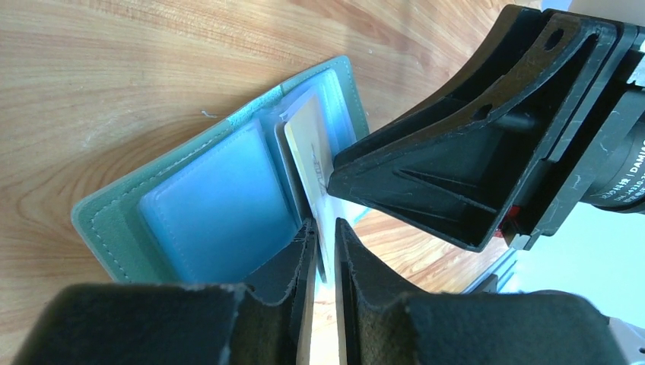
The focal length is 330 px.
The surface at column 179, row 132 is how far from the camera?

12.8 cm.

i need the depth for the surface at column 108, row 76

10.8 cm.

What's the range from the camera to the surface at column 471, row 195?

14.8 cm.

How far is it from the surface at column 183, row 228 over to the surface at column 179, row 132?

3.9 cm.

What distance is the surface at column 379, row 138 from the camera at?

17.7 cm.

